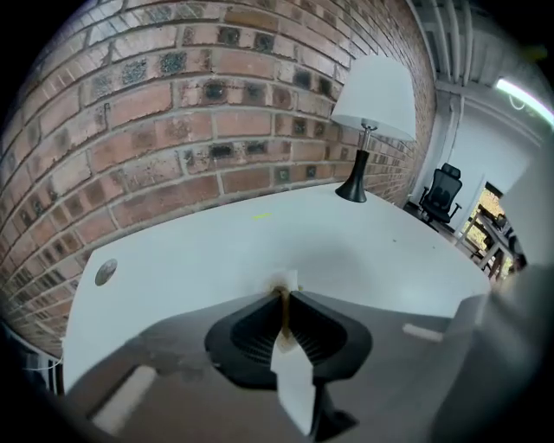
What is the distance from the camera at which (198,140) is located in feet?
0.62

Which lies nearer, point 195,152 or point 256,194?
point 195,152

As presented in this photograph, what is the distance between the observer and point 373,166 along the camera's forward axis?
559mm

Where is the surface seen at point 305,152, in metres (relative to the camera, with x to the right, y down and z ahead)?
(0.067, -0.199, 0.322)

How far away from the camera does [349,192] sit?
337 millimetres

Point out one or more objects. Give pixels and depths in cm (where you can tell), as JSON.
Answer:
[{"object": "white shade", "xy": [374, 94]}, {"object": "brick wall", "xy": [216, 94]}, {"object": "small white tissue", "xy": [286, 279]}, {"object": "table", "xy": [198, 260], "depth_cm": 16.3}]

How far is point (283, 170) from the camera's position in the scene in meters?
0.32

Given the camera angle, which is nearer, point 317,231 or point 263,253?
point 263,253

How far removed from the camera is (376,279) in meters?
0.15

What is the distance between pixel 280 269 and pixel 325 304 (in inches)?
3.40

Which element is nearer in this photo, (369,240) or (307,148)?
(369,240)

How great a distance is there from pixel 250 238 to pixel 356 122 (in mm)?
357

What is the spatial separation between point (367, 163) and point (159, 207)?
76.3 centimetres

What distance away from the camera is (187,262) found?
0.515ft

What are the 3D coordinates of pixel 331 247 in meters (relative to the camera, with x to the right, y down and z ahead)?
(0.080, 0.033, 0.194)

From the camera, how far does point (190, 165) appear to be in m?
0.20

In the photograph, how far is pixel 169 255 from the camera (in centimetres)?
16.1

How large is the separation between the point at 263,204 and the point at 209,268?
17.8cm
